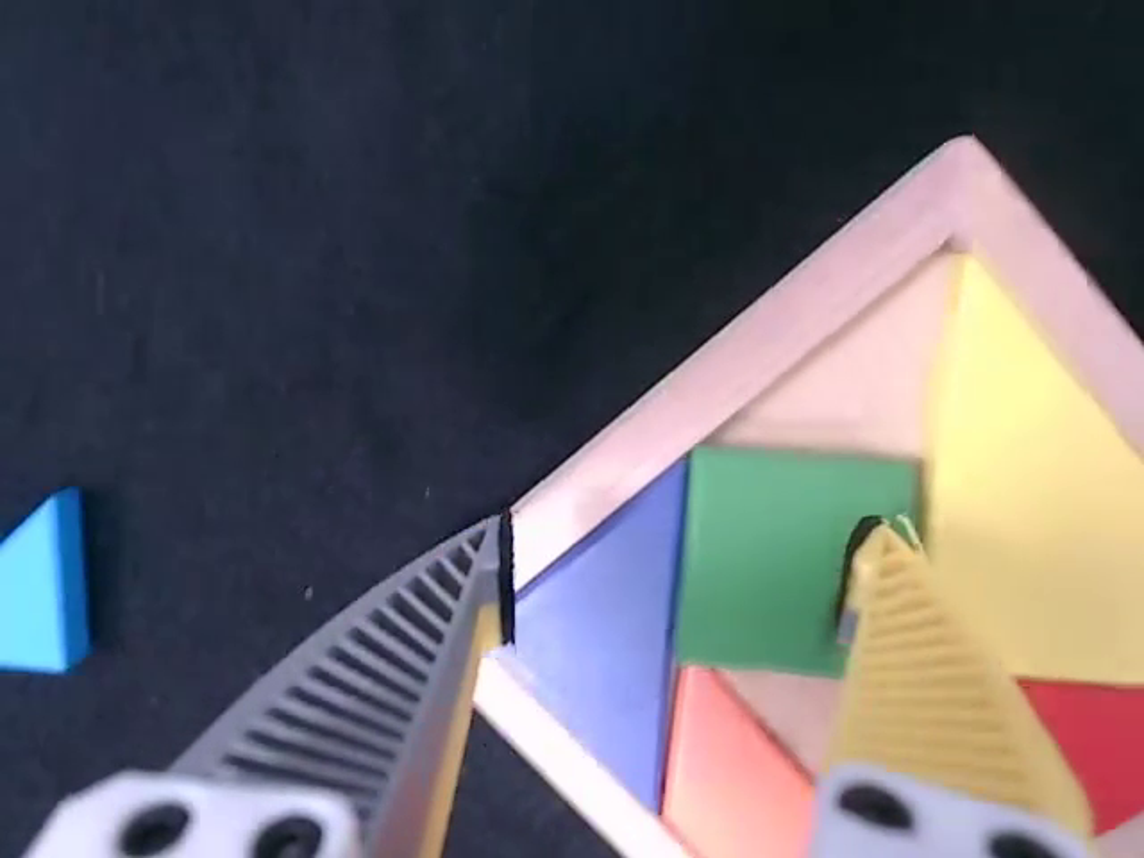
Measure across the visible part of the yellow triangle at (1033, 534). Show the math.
Physical size: about 5.8 cm
Opposite edges: (1033, 328), (1033, 678)
Size in the image = 678 - 328 = 350 px
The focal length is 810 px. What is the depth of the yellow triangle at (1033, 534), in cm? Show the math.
Distance from the camera = focal length * physical size / size in the image = 810 * 5.8 / 350 = 13.4 cm
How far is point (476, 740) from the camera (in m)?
0.155
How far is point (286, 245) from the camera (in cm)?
13.6
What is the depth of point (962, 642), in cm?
9.7
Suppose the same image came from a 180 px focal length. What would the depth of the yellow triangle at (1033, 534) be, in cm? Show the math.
Distance from the camera = focal length * physical size / size in the image = 180 * 5.8 / 350 = 3.0 cm
